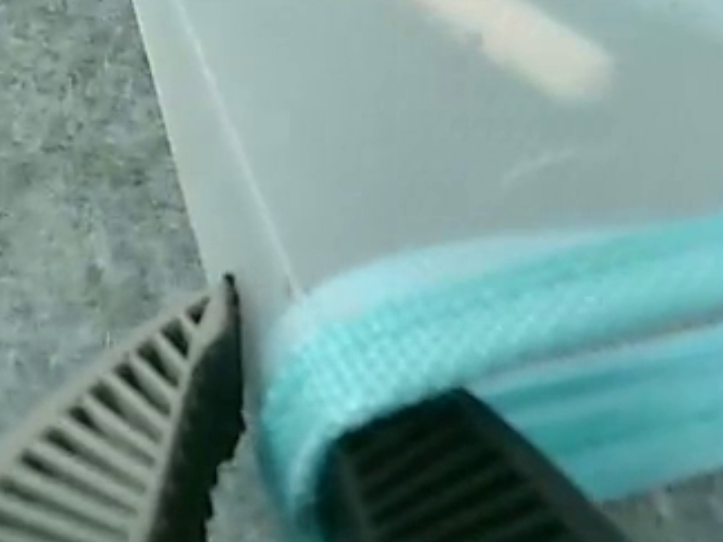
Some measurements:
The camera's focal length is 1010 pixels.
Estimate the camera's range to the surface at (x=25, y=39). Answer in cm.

20.0 cm

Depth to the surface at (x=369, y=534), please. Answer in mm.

93 mm

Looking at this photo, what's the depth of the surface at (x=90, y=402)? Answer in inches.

4.2 in

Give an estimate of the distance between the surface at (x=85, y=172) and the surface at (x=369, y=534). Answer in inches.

4.8 in

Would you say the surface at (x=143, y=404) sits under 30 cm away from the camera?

yes

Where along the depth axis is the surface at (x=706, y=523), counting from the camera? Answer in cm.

17.8 cm

